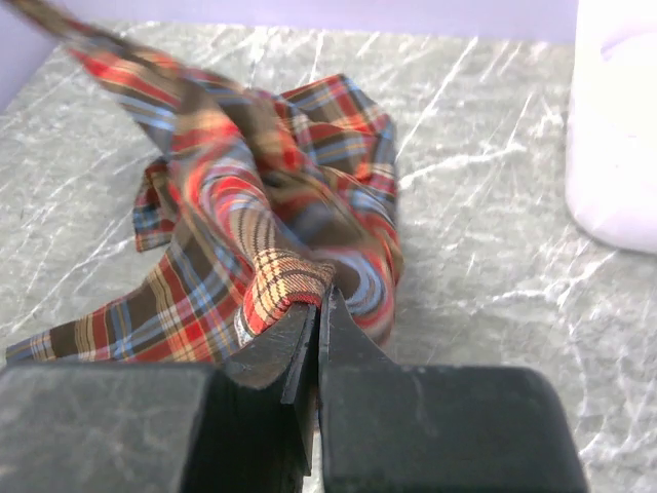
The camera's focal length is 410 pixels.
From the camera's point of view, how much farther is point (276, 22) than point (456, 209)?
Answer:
20.9 cm.
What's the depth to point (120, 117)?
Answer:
65.1 cm.
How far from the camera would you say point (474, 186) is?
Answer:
48.3 cm.
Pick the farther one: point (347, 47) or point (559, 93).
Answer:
Point (347, 47).
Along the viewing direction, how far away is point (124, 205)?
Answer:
56.4 cm.
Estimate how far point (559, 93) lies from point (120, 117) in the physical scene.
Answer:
65.6 cm.
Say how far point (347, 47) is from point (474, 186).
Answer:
31.9 cm.
